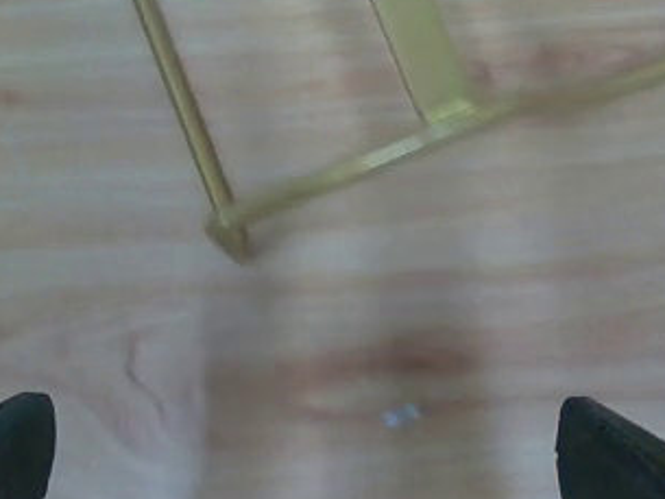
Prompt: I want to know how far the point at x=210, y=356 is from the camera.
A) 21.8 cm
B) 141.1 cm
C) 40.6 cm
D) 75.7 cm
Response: A

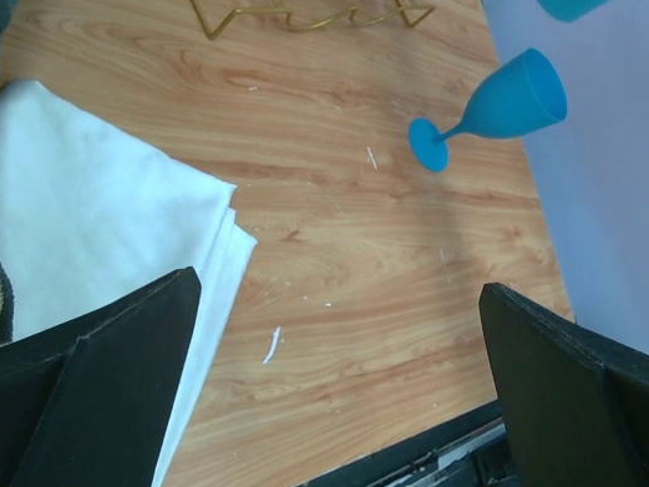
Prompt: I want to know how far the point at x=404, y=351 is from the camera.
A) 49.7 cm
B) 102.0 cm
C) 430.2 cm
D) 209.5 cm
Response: A

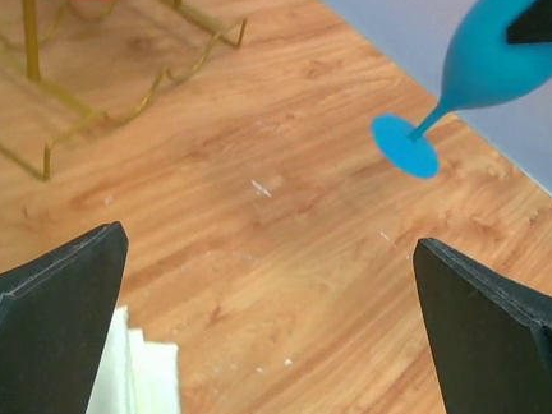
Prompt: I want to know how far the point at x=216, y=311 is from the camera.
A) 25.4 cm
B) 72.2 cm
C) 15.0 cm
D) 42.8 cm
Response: D

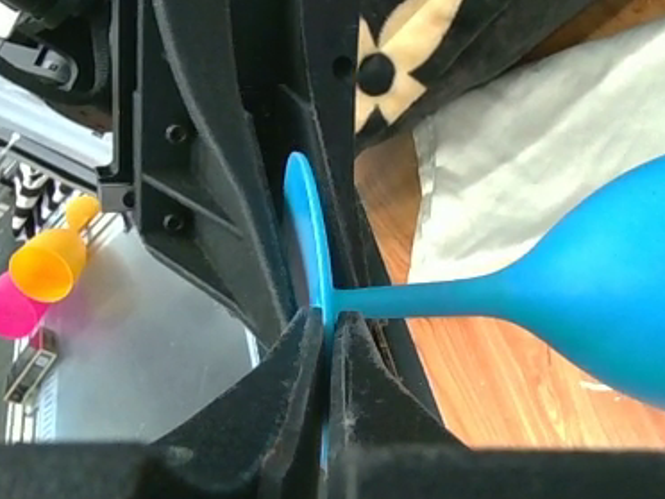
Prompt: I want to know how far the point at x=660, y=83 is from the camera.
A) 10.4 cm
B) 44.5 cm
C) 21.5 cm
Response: B

